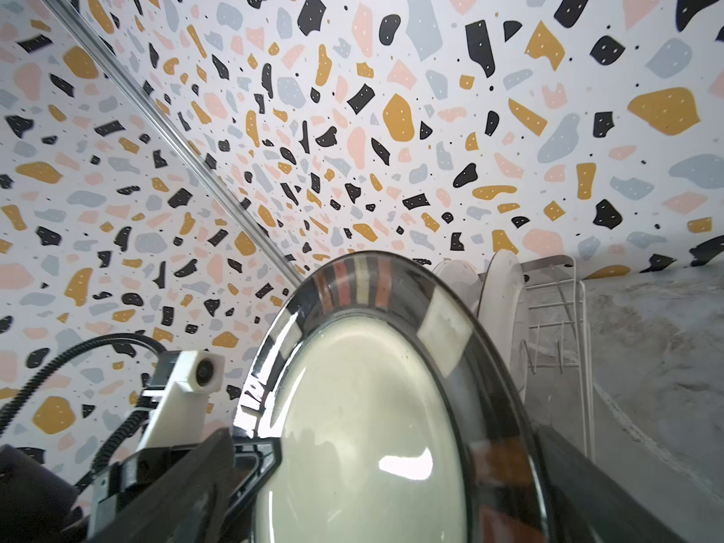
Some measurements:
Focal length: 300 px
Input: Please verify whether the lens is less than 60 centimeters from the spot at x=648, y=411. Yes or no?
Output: Yes.
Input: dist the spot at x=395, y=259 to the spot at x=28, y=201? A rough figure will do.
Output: 88 centimeters.
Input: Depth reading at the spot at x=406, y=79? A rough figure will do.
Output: 43 centimeters.
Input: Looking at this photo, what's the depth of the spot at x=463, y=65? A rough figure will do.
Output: 38 centimeters.
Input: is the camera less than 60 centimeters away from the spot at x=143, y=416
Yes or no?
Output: Yes.
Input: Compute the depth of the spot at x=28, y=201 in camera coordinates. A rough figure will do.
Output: 67 centimeters.
